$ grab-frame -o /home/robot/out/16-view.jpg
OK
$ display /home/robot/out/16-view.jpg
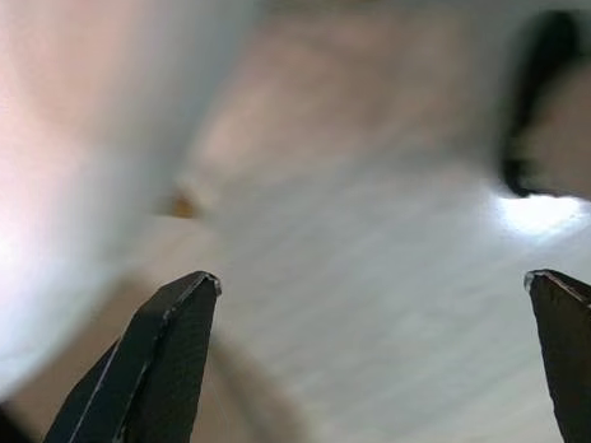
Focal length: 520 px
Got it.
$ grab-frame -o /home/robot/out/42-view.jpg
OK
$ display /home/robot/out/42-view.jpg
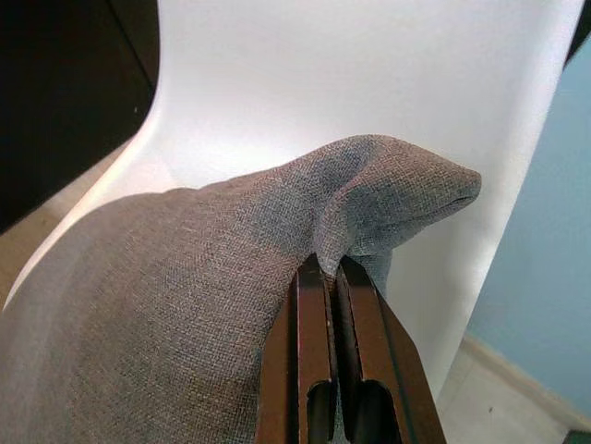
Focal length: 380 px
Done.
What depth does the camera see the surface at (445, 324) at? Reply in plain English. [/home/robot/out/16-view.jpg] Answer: About 67.3 centimeters.
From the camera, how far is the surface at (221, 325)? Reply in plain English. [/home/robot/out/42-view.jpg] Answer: Around 10.1 centimeters.
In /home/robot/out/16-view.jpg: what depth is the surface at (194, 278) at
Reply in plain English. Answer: Around 10.4 centimeters.
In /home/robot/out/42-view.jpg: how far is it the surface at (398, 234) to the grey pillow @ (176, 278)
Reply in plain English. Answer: Approximately 6.9 centimeters.
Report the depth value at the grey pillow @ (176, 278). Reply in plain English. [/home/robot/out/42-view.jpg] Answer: Roughly 11.6 centimeters.
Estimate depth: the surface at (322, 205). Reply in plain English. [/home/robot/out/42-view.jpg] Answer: Maybe 11.5 centimeters.
